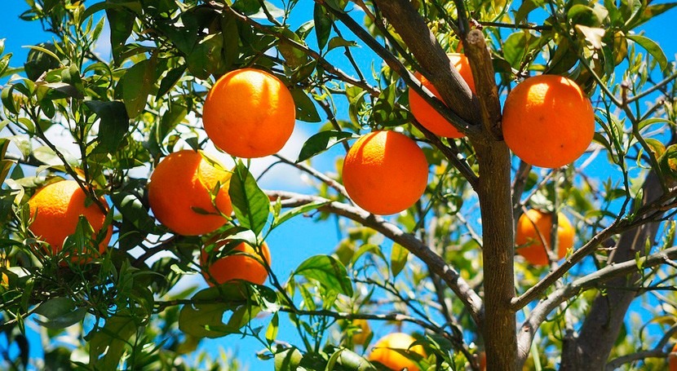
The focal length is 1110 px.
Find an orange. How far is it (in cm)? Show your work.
Pixel: (548, 121)
Opposite edges: (517, 85), (578, 156)
Size in the image = √((578 - 517)² + (156 - 85)²) = 94 px
True size ≈ 7.2 cm
Depth = focal length · true size / size in the image = 1110 · 7.2 / 94 = 85.0 cm
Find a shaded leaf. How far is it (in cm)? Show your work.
Pixel: (248, 199)
Opposite edges: (237, 161), (259, 232)
Size in the image = √((259 - 237)² + (232 - 161)²) = 74 px
True size ≈ 6.5 cm
Depth = focal length · true size / size in the image = 1110 · 6.5 / 74 = 97.5 cm
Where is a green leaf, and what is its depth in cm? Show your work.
Pixel: (219, 305)
Opposite edges: (179, 326), (272, 290)
Size in the image = √((272 - 179)² + (326 - 290)²) = 100 px
True size ≈ 9.3 cm
Depth = focal length · true size / size in the image = 1110 · 9.3 / 100 = 103.2 cm
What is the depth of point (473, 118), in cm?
88.1
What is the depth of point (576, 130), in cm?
85.5
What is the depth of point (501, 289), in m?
0.970
